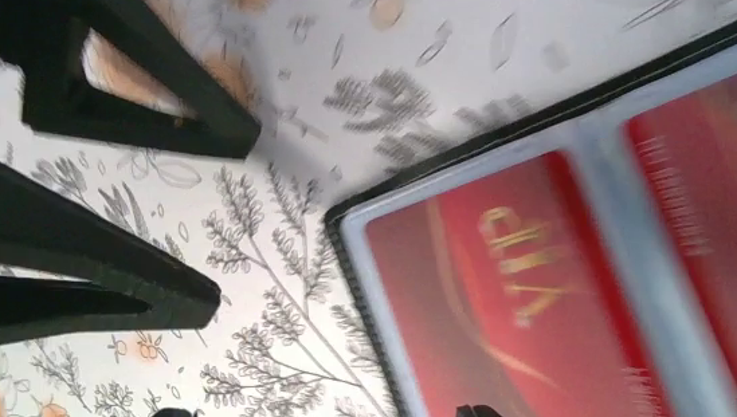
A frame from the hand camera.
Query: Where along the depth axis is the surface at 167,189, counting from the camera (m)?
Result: 0.20 meters
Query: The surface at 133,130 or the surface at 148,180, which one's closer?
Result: the surface at 133,130
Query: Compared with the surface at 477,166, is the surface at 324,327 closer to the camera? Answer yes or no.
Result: no
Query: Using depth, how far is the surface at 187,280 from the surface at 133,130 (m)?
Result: 0.07 meters
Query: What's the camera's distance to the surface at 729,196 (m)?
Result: 0.13 meters
